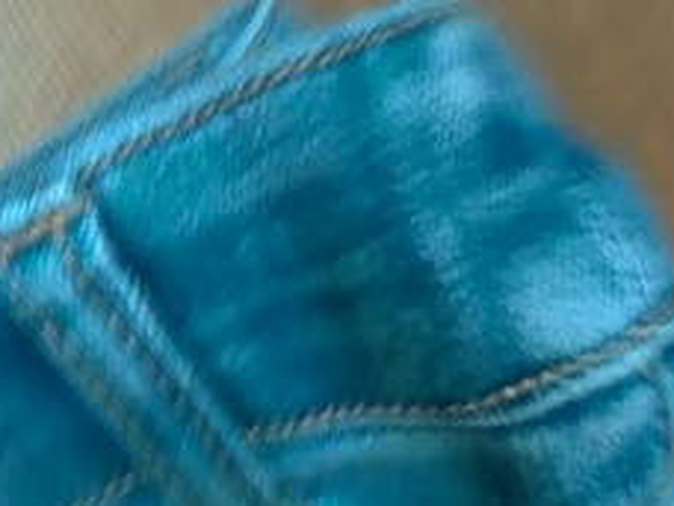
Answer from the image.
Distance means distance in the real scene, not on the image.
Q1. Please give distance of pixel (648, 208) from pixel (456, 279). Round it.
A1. approximately 0.07 meters

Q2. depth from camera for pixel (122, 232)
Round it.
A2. approximately 0.17 meters

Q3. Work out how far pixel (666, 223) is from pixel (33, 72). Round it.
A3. approximately 0.15 meters

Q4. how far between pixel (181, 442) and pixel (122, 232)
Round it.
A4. approximately 0.04 meters

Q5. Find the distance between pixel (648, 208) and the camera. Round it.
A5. approximately 0.23 meters

